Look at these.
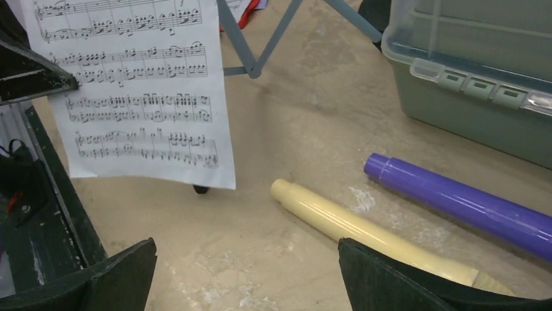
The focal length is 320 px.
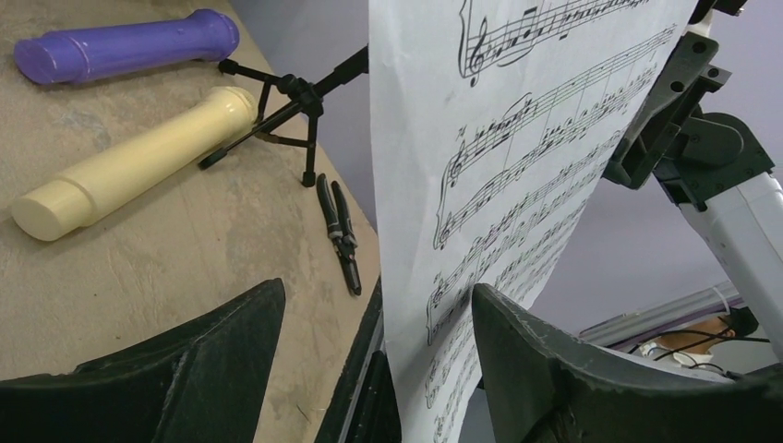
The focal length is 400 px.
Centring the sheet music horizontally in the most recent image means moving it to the left.
